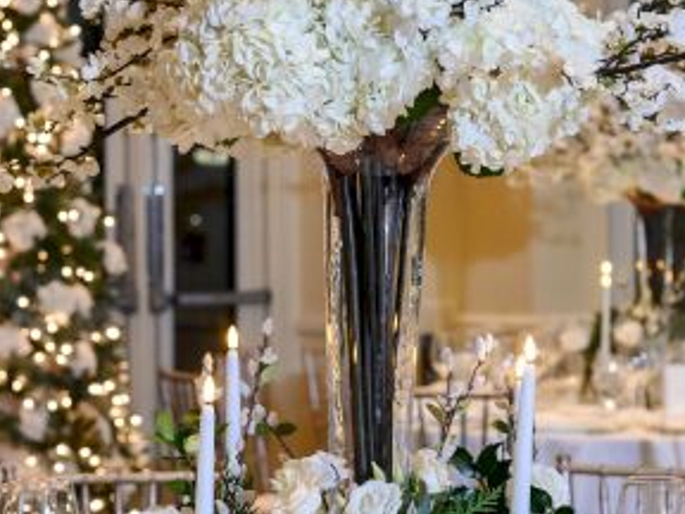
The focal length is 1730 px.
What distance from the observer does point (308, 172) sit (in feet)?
29.4

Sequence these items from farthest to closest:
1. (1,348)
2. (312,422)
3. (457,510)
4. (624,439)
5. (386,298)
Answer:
(312,422)
(1,348)
(624,439)
(386,298)
(457,510)

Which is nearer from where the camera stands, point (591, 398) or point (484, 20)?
point (484, 20)

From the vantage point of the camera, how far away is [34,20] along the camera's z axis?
658cm

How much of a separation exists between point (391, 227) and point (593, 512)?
2.49 m

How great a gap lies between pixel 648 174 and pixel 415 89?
3.98 metres

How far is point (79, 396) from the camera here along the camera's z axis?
21.8 ft

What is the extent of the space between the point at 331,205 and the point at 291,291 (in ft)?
22.6

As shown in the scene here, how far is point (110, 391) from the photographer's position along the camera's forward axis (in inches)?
266

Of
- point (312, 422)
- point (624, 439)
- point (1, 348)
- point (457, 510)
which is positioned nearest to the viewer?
point (457, 510)

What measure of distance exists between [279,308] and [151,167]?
1032 millimetres

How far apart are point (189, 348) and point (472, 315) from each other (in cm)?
145

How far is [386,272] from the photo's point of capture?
205 cm

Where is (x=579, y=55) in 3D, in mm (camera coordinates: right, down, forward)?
(258, -219, 1885)

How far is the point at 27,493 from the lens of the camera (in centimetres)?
213

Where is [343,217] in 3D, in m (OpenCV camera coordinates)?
(0.00, -0.05, 2.07)

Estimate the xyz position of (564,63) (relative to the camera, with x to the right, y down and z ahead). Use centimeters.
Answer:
(24, -21, 188)

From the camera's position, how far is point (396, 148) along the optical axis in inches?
80.7

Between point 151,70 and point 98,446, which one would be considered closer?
point 151,70

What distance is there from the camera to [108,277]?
6940 millimetres

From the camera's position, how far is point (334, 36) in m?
1.87

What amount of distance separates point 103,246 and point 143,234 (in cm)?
162

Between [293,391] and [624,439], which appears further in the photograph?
[293,391]
